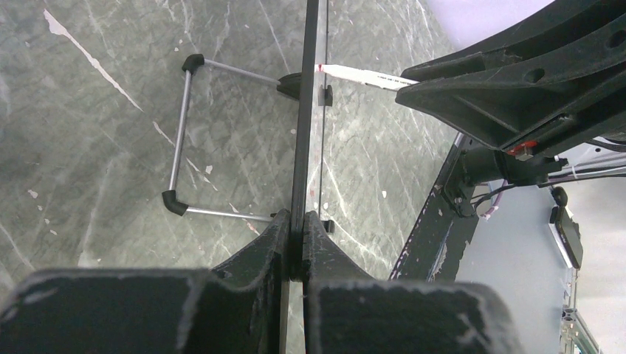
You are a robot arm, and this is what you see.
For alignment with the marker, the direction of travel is right.
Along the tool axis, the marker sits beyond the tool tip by 10.7 cm.
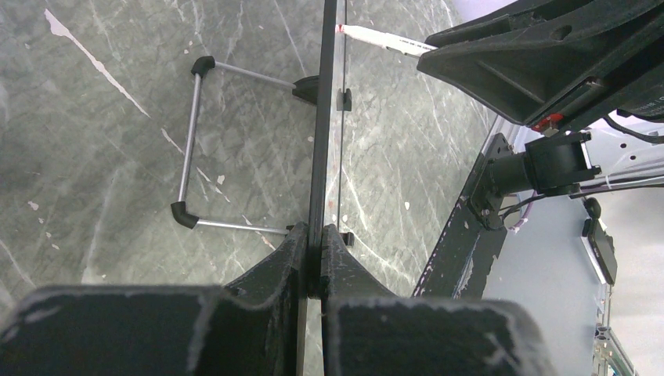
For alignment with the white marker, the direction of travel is right.
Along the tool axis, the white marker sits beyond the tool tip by 13.1 cm.
